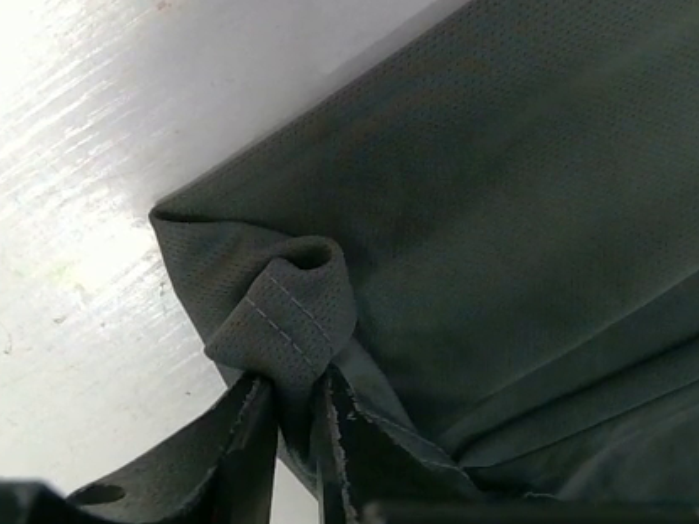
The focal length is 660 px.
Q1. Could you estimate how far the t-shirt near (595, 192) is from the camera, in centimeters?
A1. about 15.9cm

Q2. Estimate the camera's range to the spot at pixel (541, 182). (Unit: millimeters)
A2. about 156mm

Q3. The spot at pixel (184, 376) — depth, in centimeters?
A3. about 17.2cm

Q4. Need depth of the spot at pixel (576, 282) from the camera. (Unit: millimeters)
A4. about 172mm

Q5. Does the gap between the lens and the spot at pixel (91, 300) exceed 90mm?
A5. yes

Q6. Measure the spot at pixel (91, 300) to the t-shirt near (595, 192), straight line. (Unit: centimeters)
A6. about 12.3cm

